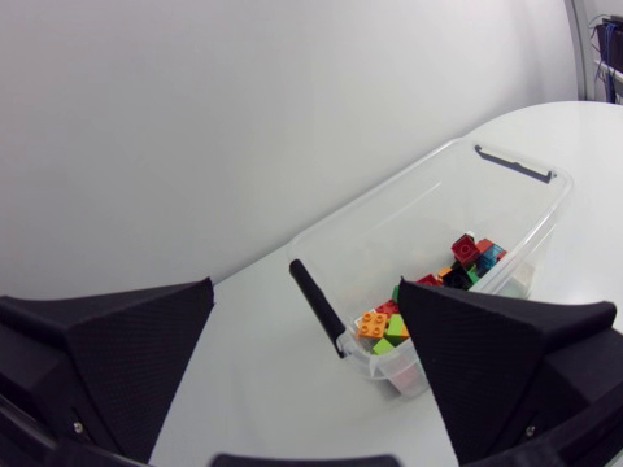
depth of the container near (422, 175): 34.7 centimetres
point (500, 203) depth value: 33.3 centimetres
point (219, 354) depth (from camera): 46.6 centimetres
depth excess of point (476, 191) over point (161, 296): 28.8 centimetres
camera-to-point (342, 286) distance: 35.6 centimetres
point (418, 334) depth from viewpoint: 9.9 centimetres
depth of point (406, 228): 36.8 centimetres
